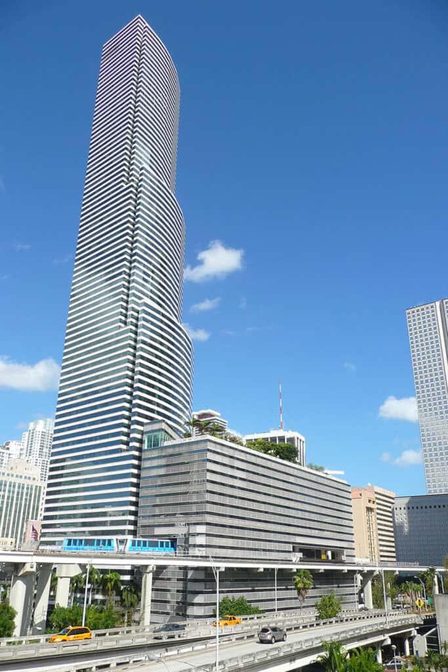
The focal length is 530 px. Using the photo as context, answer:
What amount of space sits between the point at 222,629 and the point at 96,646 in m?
21.7

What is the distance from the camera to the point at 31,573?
68.7m

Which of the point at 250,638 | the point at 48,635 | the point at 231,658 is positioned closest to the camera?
the point at 231,658

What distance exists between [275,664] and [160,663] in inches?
506

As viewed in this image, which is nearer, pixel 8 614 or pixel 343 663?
pixel 343 663

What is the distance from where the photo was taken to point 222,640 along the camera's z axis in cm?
6069

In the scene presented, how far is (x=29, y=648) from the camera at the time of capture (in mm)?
46750

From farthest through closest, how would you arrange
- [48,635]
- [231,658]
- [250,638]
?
[250,638] > [48,635] > [231,658]

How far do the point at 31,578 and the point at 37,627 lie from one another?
6.05m

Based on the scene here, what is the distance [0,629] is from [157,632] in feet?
88.5

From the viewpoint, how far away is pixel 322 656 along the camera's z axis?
5666 centimetres

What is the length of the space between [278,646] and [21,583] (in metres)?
34.4

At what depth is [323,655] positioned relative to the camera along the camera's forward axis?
5794 centimetres

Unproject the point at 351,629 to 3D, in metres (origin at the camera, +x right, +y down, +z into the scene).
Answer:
(18.04, 41.39, 74.62)

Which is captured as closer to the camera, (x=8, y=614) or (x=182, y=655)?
(x=182, y=655)

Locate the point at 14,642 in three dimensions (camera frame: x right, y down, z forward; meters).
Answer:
(-23.15, 33.82, 58.38)

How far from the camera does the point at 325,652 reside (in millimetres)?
62594

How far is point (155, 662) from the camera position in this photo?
4881cm

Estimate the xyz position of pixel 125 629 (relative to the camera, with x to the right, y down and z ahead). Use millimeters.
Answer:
(-10922, 32584, 58750)

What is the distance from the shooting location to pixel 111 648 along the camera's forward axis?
5147 centimetres

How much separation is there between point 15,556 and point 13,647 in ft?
72.2

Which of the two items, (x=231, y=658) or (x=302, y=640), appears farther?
(x=302, y=640)

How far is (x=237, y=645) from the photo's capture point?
199 ft
